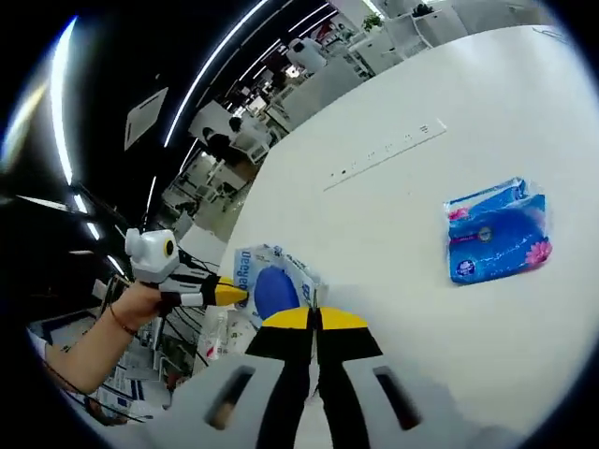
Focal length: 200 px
Operator: Find the distance between the spot at (x=191, y=340) and the camera.
Robot: 1.29 m
Operator: Find the distance between the spot at (x=243, y=106) and the camera.
Robot: 3.08 m
Operator: Find the distance between the spot at (x=420, y=124) and the camera.
Robot: 0.33 m
Operator: Find the distance between the spot at (x=281, y=128) and the camera.
Robot: 3.32 m
